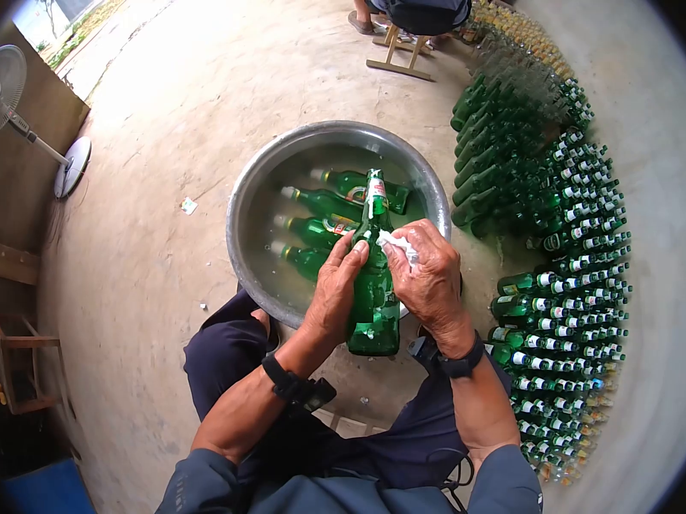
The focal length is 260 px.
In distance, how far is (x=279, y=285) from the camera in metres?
0.54

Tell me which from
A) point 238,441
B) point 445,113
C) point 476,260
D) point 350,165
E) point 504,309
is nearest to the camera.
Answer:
point 238,441

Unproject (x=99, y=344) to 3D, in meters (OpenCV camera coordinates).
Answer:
(-1.003, 0.364, 0.689)

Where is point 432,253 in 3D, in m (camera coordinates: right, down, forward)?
(0.094, -0.003, 0.266)

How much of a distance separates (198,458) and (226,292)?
0.63m

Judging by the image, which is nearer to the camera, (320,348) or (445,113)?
(320,348)

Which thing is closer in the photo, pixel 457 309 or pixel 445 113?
pixel 457 309

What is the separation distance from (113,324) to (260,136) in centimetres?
94.2

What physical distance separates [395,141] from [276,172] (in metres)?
0.28

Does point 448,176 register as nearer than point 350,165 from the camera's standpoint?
No

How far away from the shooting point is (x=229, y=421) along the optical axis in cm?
25.2

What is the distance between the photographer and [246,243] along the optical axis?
52.8cm

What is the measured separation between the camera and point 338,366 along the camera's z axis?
760 mm

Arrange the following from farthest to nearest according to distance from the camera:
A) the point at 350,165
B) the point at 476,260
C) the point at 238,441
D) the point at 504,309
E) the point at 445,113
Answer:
1. the point at 445,113
2. the point at 476,260
3. the point at 504,309
4. the point at 350,165
5. the point at 238,441

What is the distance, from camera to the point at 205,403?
11.69 inches

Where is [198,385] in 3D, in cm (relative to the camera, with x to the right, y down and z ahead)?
(-20.1, 18.0, 29.6)

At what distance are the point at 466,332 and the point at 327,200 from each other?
1.387 ft

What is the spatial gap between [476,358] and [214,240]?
2.704ft

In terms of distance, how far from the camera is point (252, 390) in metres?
0.28

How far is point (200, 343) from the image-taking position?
306 mm

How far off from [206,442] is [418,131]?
3.607ft

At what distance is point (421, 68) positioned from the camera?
95.2 centimetres

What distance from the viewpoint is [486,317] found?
0.81m
